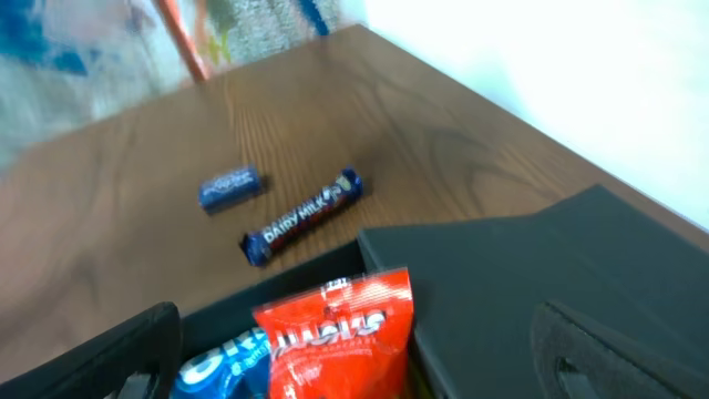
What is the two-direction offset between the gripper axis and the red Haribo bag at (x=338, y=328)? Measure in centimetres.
0.8 left, then 8.4 down
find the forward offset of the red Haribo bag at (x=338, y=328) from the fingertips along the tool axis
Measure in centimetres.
8.6
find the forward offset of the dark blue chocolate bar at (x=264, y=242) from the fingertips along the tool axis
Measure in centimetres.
23.5
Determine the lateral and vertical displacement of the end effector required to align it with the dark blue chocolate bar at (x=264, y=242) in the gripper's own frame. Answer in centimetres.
8.8 left, then 11.8 down
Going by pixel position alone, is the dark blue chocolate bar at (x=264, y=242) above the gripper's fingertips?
Yes
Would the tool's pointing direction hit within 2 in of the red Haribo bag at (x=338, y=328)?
No
